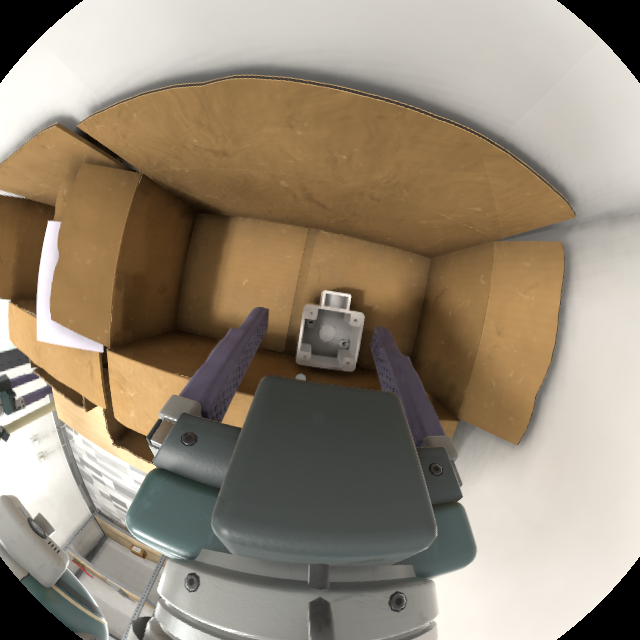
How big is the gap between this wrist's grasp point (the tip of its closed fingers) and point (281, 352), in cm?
9.5

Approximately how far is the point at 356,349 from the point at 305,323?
0.061 metres

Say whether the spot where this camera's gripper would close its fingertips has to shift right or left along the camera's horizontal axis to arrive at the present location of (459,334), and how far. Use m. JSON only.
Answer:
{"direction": "right", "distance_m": 0.112}

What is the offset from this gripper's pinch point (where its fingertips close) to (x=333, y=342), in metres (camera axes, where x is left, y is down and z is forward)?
(-0.013, 0.018, 0.077)

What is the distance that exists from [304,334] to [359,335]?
0.199 feet

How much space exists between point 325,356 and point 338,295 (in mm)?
69

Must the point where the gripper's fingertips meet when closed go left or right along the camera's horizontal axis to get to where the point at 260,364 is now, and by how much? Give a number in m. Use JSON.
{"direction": "left", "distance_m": 0.052}

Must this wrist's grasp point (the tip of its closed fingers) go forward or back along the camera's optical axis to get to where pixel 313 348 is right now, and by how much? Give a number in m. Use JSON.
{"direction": "forward", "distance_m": 0.076}

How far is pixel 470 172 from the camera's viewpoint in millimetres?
79

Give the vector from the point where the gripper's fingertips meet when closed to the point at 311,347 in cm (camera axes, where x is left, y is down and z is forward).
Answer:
(0.9, 2.3, 7.6)

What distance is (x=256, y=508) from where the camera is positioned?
23 millimetres

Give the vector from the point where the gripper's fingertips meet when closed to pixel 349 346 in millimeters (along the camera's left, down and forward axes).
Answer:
(-30, 22, 76)

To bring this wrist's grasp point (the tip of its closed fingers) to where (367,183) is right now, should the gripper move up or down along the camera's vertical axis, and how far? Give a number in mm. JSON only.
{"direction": "up", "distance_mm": 83}

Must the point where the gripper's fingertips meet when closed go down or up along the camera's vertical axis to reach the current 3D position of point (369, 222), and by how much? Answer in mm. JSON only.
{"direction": "up", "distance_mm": 87}

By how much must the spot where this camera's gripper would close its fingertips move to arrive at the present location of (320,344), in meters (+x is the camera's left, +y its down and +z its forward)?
(0.000, 0.020, 0.076)

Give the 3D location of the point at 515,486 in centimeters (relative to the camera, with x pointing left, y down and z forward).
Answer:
(-12.2, 10.4, 8.7)

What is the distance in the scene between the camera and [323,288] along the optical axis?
242mm

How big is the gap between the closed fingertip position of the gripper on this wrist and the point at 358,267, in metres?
0.102

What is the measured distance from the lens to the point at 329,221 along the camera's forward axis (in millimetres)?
206

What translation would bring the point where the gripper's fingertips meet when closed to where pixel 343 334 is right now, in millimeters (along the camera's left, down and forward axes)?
(-23, 9, 76)
